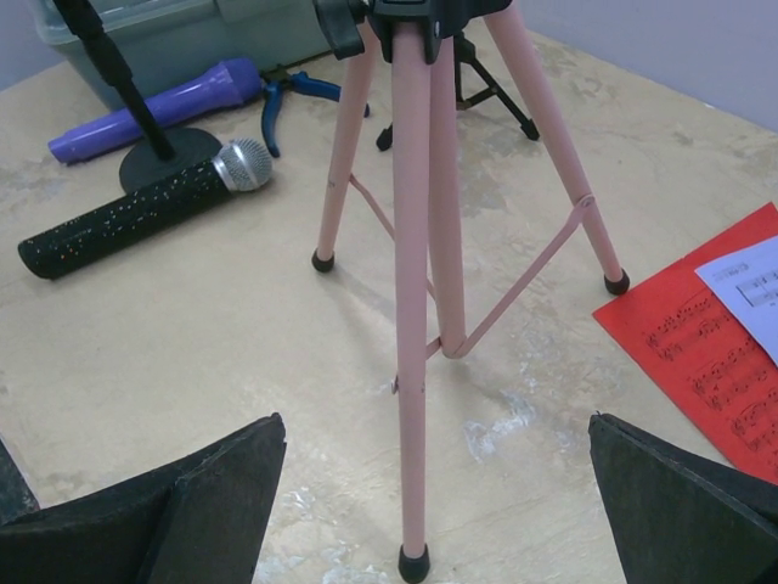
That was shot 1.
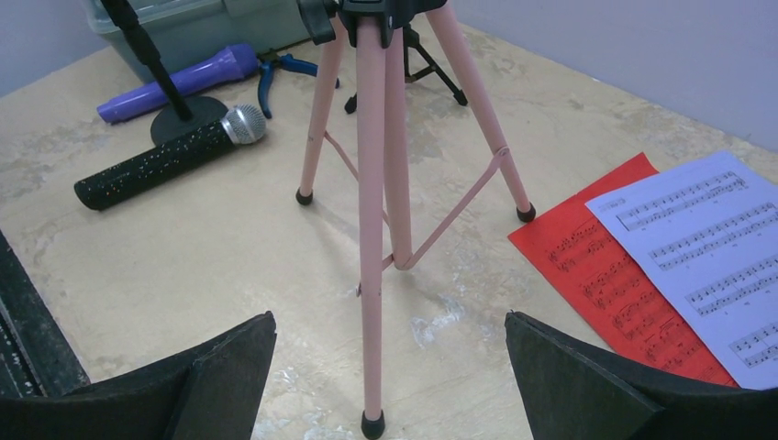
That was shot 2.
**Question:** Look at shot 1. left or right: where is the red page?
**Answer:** Right.

